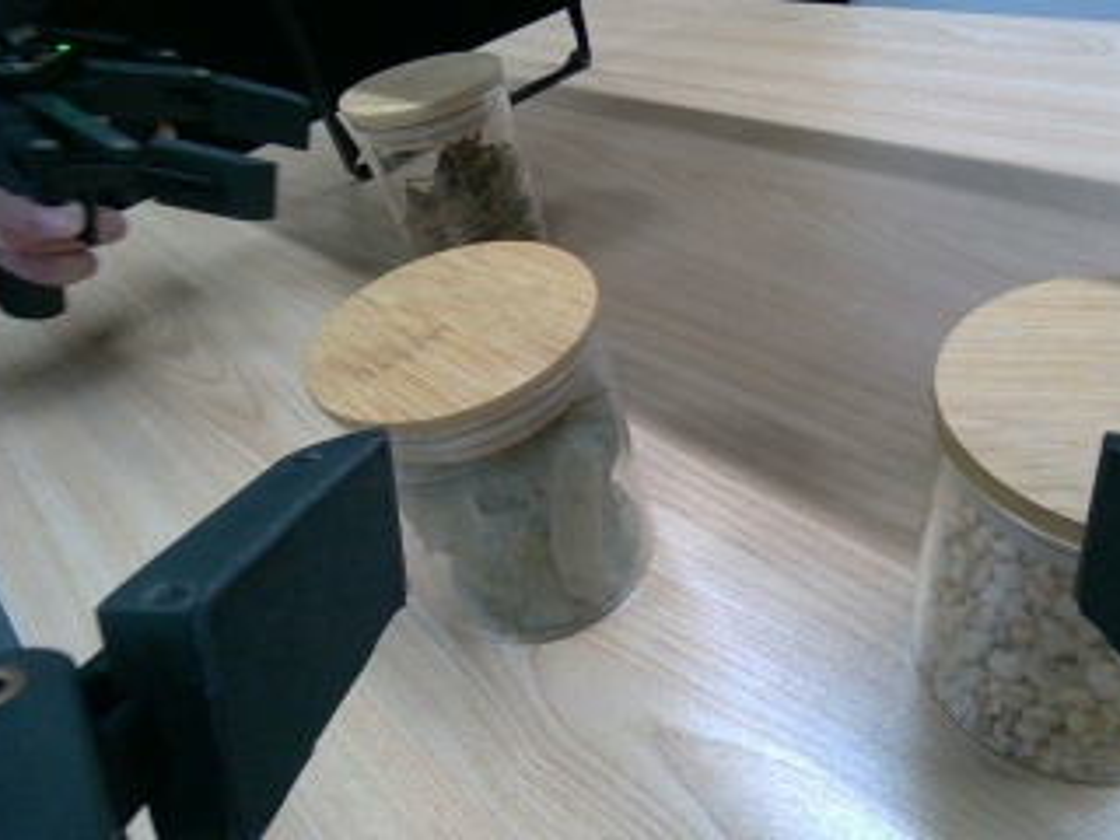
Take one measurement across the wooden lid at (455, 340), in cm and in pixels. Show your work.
Physical size ≈ 6.4 cm
Edges: (306, 383), (595, 300)
Apparent size = √((595 − 306)² + (383 − 300)²) = 301 px
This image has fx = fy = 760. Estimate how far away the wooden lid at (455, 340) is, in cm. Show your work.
Distance = focal length × physical size ÷ apparent size = 760 × 6.4 ÷ 301 = 16.2 cm
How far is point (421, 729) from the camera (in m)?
0.191
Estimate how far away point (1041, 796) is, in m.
0.158
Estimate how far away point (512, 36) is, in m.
0.649
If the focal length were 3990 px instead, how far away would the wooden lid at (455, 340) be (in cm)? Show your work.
Distance = focal length × physical size ÷ apparent size = 3990 × 6.4 ÷ 301 = 84.8 cm
